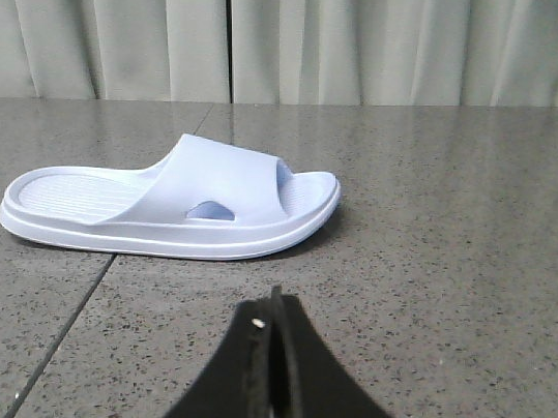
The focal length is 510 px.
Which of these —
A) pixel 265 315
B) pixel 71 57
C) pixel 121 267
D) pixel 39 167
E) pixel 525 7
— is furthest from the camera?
pixel 71 57

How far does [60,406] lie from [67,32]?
0.619 meters

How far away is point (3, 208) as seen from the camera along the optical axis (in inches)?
13.50

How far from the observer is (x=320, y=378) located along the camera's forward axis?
0.263ft

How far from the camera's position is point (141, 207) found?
0.320 m

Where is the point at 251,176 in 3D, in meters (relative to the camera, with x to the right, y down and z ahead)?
(-0.019, -0.022, 0.348)

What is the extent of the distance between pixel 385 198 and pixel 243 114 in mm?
313

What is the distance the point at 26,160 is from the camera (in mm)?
504

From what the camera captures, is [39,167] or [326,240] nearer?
[326,240]

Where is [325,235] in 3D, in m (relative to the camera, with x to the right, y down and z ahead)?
(0.033, 0.019, 0.364)

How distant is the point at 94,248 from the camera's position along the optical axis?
33.2 centimetres

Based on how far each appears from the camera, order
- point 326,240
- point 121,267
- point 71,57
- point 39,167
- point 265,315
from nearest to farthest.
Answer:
1. point 265,315
2. point 121,267
3. point 326,240
4. point 39,167
5. point 71,57

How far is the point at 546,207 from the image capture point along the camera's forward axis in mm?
415

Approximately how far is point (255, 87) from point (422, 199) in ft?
1.231

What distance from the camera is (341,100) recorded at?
2.395 ft

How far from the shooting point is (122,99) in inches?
29.52

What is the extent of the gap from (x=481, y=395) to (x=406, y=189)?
237mm

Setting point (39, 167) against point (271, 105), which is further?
point (271, 105)

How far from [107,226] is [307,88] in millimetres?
466

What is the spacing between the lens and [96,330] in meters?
0.262

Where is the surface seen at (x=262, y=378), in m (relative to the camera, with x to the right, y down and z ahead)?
(-0.003, 0.027, 0.084)

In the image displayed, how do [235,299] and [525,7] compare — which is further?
[525,7]

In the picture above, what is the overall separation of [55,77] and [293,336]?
751mm
